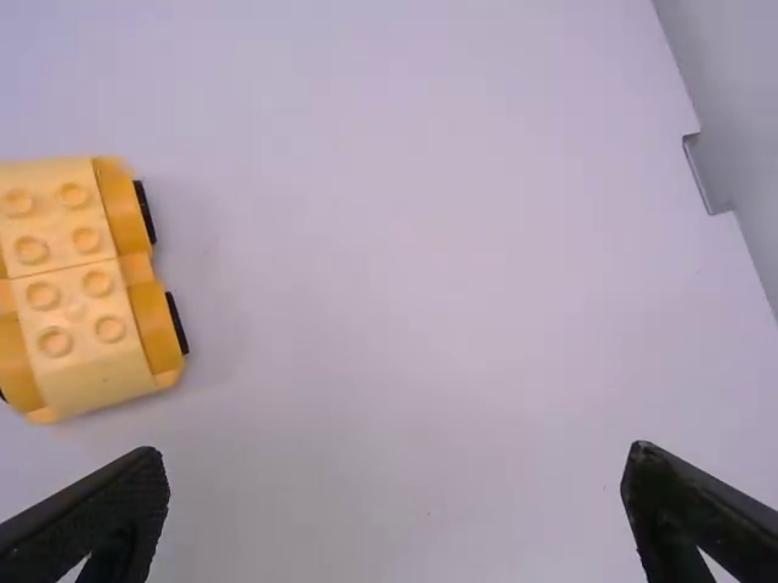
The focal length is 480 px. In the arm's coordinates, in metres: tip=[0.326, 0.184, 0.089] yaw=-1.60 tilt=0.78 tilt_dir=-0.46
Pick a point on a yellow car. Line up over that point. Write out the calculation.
Yellow car: pixel (79, 286)
Spot straight below the gripper: (285, 440)
Gap right in the picture ≈ -0.078 m
Gap up in the picture ≈ 0.053 m
Picture right, in the arm's axes = (cos(yaw), sin(yaw)) = (cos(-1.60), sin(-1.60)) = (-0.029, -1.000)
Picture up, in the arm's axes = (-sin(yaw), cos(yaw)) = (1.000, -0.029)
Move = gap right · picture right + gap up · picture up = -0.078 · (-0.029, -1.000) + 0.053 · (1.000, -0.029) = (0.055, 0.076) m
Goal = tip + move = (0.326, 0.184) + (0.055, 0.076) = (0.381, 0.260) m
Distance to move = √(0.055² + 0.076²) = 0.094 m
Lined up before moving (within 0.02 m)? 0.094 ≥ 0.02, so no
